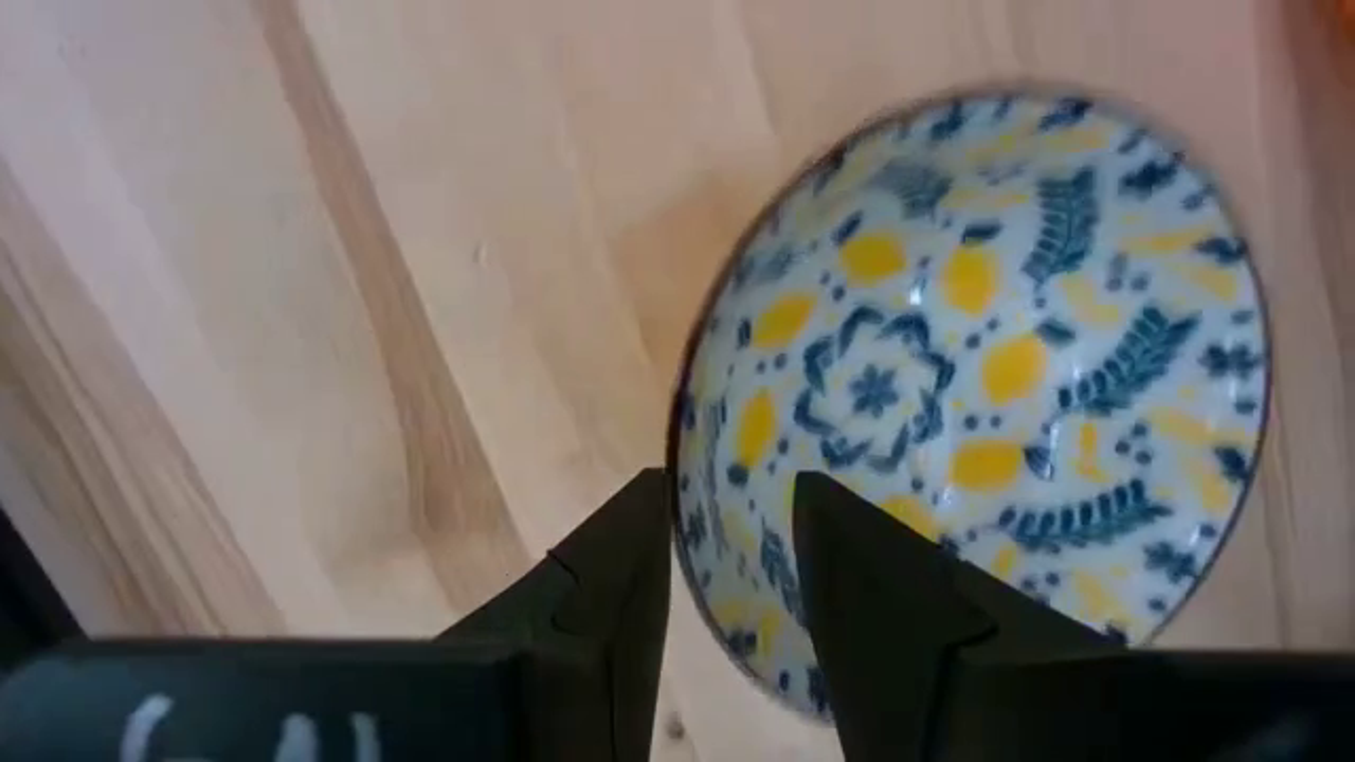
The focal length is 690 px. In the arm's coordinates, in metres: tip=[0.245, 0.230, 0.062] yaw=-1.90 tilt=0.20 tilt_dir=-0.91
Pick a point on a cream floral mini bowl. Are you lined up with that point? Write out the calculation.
Cream floral mini bowl: at (996, 360)
Going straight down, the gripper lands at: (712, 446)
Error right in the image ≈ 0.070 m
Error up in the image ≈ 0.014 m
Image right, in the arm's axes = (cos(yaw), sin(yaw)) = (cos(-1.90), sin(-1.90)) = (-0.323, -0.946)
Image up, in the arm's axes = (-sin(yaw), cos(yaw)) = (0.946, -0.323)
Move = error right × image right + error up × image up = 0.070 × (-0.323, -0.946) + 0.014 × (0.946, -0.323) = (-0.009, -0.071) m
New position = tip + move = (0.245, 0.230) + (-0.009, -0.071) = (0.236, 0.159) m
Length of the move = √((-0.009)² + (-0.071)²) = 0.072 m
Lined up (within 0.02 m)? 0.072 ≥ 0.02, so no
